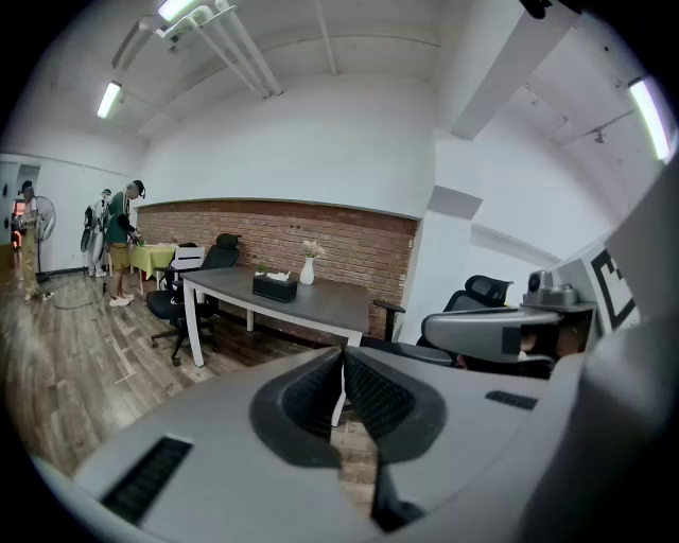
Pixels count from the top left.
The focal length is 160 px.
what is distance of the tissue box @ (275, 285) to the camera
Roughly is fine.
0.8m.

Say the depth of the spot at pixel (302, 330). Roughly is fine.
1.6m.

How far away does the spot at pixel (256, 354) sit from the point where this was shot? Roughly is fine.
1.3m.

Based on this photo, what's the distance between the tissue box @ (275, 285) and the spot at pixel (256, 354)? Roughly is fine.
1.0m.

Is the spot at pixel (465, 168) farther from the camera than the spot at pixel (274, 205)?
No.

